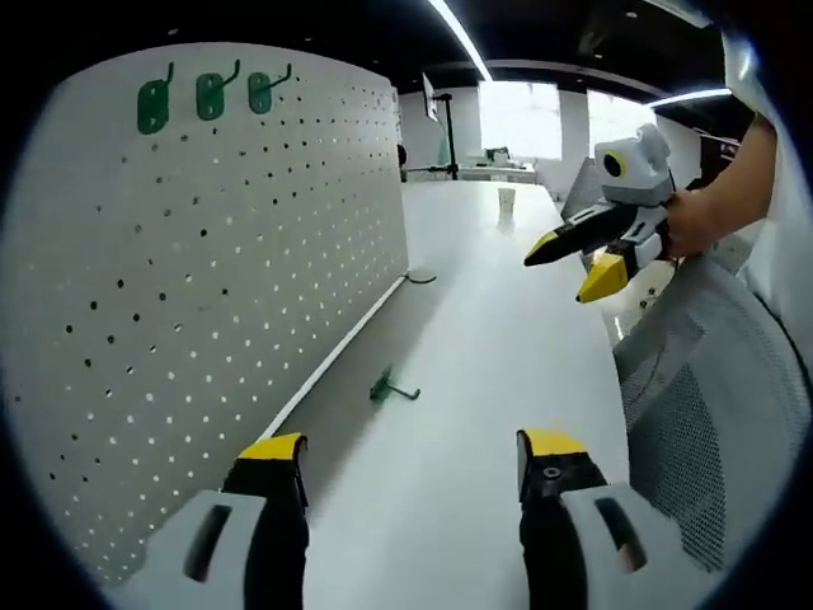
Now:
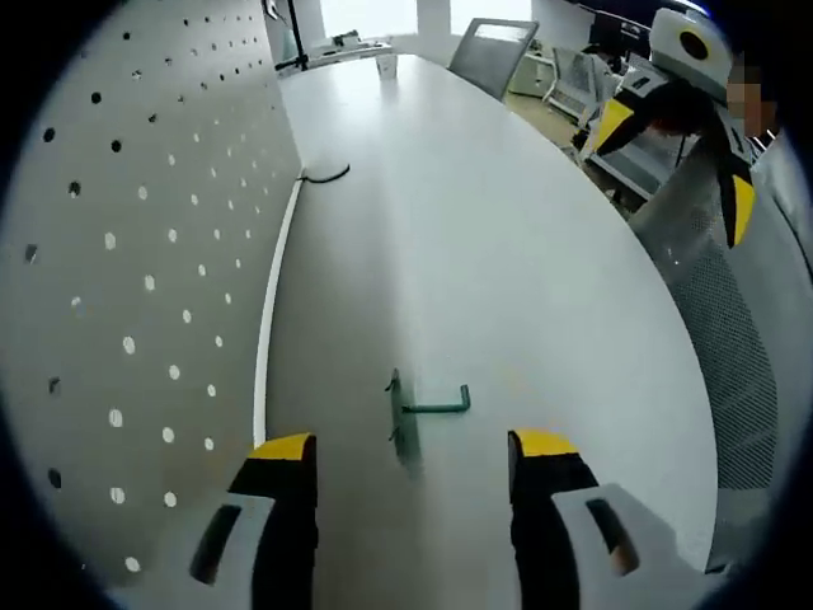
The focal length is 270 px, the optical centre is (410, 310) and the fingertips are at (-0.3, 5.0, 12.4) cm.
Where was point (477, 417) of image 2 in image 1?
[420, 405]
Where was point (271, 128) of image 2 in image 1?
[385, 219]
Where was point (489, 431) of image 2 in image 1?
[420, 413]
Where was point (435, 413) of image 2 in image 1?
[399, 393]
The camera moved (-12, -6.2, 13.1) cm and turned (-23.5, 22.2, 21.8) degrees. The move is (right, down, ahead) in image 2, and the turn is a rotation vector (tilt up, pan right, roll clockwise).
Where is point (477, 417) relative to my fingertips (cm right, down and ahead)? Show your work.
Match in image 1: (420, 405)
Lens distortion: small
Without the rotation = (420, 405) rotated by (23.5, -22.2, -21.8) degrees = (329, 303)
Shift in x = 329 - 477 = -148 px
Pixels from centre = 329 - 410 = -81 px
Depth = (focal length · move right - pixels from centre · move ahead) / shift = (270 · (-12) - (-81) · 13.1) / (-148) = (-3240 - (-1061.1)) / (-148) = -2178.9 / (-148) = 14.7 cm
Right of the camera ≈ 3.9 cm
Down from the camera ≈ 6.3 cm
Offset = (right, down, depth) - fingertips = (3.9, 6.3, 14.7) - (-0.3, 5.0, 12.4) = (4.2, 1.3, 2.3) cm
Would closing now pinch that exact spot? no
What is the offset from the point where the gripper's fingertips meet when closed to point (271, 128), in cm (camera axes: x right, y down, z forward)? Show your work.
Match in image 1: (385, 219)
Lens distortion: too large to triangulate
Estimated depth ≈ 17.6 cm
Right of the camera ≈ -12.4 cm
Down from the camera ≈ -16.2 cm
Offset = (right, down, depth) - fingertips = (-12.4, -16.2, 17.6) - (-0.3, 5.0, 12.4) = (-12.1, -21.2, 5.2) cm
Would closing now pinch that exact spot? no
